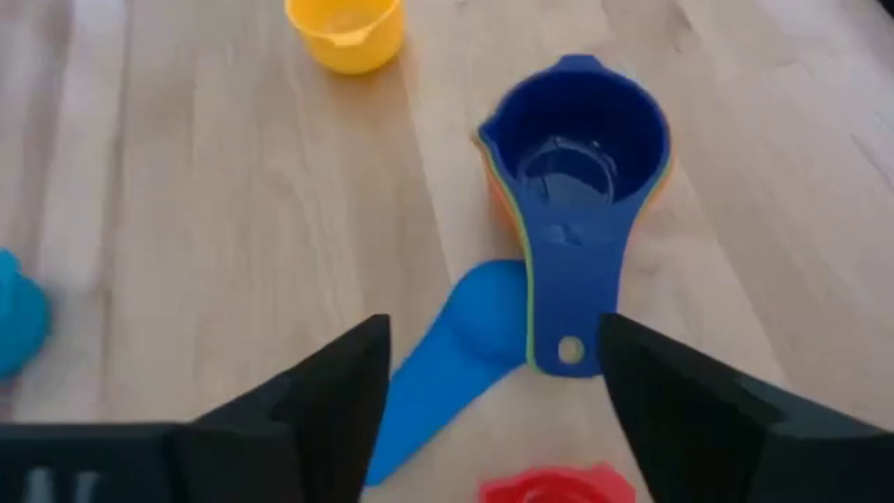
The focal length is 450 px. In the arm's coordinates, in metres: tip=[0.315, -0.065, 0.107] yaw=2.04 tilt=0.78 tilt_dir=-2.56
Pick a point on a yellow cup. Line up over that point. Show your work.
Yellow cup: pixel (358, 34)
Spot straight below the gripper: (498, 392)
Offset right in the image ≈ -0.070 m
Offset up in the image ≈ 0.190 m
Image right, in the arm's axes = (cos(yaw), sin(yaw)) = (cos(2.04), sin(2.04)) = (-0.452, 0.892)
Image up, in the arm's axes = (-sin(yaw), cos(yaw)) = (-0.892, -0.452)
Move = offset right × image right + offset up × image up = -0.070 × (-0.452, 0.892) + 0.190 × (-0.892, -0.452) = (-0.138, -0.148) m
Goal = tip + move = (0.315, -0.065) + (-0.138, -0.148) = (0.177, -0.213) m
Length of the move = √((-0.138)² + (-0.148)²) = 0.202 m
Lined up already (within 0.02 m)? 0.202 ≥ 0.02, so no
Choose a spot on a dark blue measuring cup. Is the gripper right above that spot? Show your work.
Dark blue measuring cup: pixel (576, 133)
Spot straight below the gripper: (498, 392)
Offset right in the image ≈ 0.044 m
Offset up in the image ≈ 0.121 m
Image right, in the arm's axes = (cos(yaw), sin(yaw)) = (cos(2.04), sin(2.04)) = (-0.452, 0.892)
Image up, in the arm's axes = (-sin(yaw), cos(yaw)) = (-0.892, -0.452)
Move = offset right × image right + offset up × image up = 0.044 × (-0.452, 0.892) + 0.121 × (-0.892, -0.452) = (-0.128, -0.015) m
Goal = tip + move = (0.315, -0.065) + (-0.128, -0.015) = (0.187, -0.080) m
Length of the move = √((-0.128)² + (-0.015)²) = 0.129 m
Lined up (within 0.02 m)? 0.129 ≥ 0.02, so no
